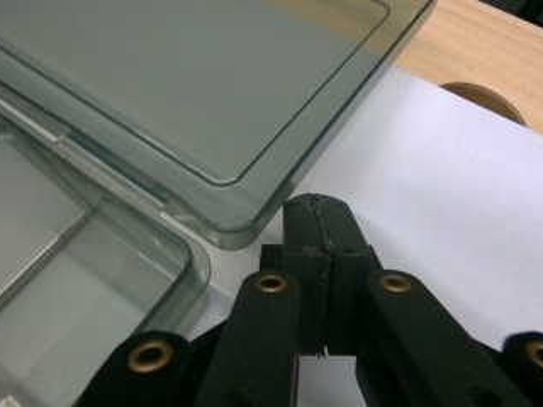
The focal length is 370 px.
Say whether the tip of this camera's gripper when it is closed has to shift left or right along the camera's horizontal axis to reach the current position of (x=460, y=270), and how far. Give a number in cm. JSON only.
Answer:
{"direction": "right", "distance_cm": 4.6}

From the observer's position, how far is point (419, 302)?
0.206ft

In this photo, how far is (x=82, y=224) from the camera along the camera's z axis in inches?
4.44

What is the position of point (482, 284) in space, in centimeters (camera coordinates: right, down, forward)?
(6.4, 2.4, 11.0)

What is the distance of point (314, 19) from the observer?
0.152 metres

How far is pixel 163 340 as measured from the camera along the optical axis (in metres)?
0.058

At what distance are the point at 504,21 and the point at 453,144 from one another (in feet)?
0.384

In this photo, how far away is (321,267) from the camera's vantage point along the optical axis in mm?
74

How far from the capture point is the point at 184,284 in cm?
10.4

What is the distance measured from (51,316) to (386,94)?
0.435ft

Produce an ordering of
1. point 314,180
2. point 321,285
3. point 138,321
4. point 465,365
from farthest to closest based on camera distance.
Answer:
point 314,180 → point 138,321 → point 321,285 → point 465,365

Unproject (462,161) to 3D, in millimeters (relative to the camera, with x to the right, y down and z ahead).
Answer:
(67, -15, 127)

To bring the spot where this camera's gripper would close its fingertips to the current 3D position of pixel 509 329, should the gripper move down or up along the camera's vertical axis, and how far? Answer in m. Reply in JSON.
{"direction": "down", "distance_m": 0.030}

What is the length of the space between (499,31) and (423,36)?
0.043 meters

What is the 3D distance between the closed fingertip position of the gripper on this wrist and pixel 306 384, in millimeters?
44

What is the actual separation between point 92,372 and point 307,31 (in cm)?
14.0

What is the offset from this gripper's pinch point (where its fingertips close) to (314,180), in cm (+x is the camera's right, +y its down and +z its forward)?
(0.3, -1.4, 1.2)

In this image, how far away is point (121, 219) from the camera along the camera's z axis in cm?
11.3

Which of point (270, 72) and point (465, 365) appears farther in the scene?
point (270, 72)

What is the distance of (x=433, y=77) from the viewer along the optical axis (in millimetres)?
176

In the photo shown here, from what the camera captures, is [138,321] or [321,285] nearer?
[321,285]

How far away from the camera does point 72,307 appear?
103mm

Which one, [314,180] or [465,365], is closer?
[465,365]

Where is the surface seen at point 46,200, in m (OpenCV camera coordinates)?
(-0.071, -0.001, 0.117)

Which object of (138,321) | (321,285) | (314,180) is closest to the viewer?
(321,285)

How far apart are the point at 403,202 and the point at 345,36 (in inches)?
2.92

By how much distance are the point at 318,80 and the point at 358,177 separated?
0.134 feet
